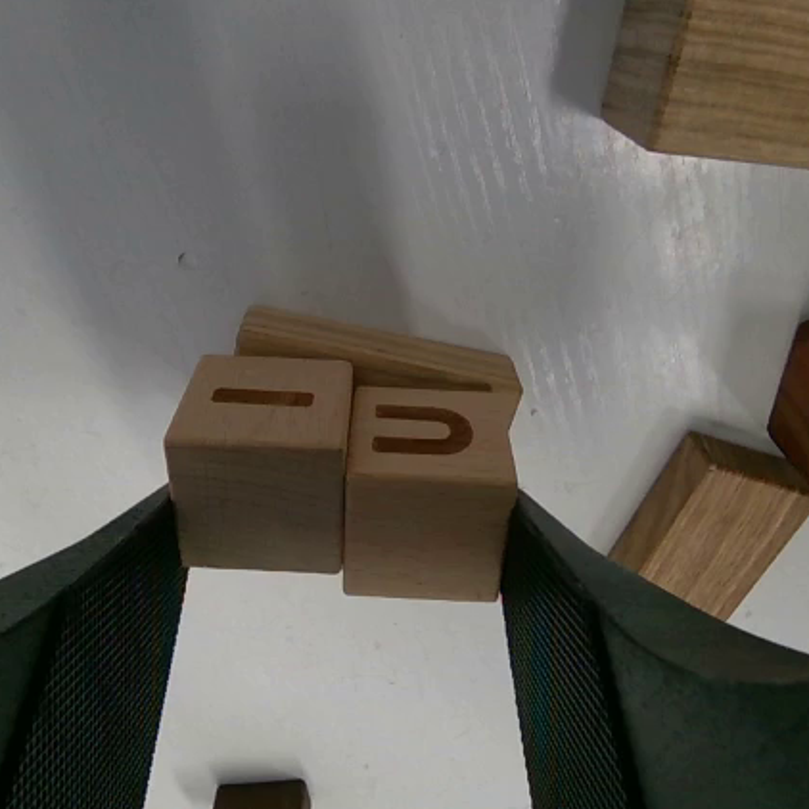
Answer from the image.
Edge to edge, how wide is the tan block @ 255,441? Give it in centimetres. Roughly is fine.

Somewhere near 3 centimetres.

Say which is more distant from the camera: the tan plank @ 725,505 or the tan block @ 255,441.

It would be the tan plank.

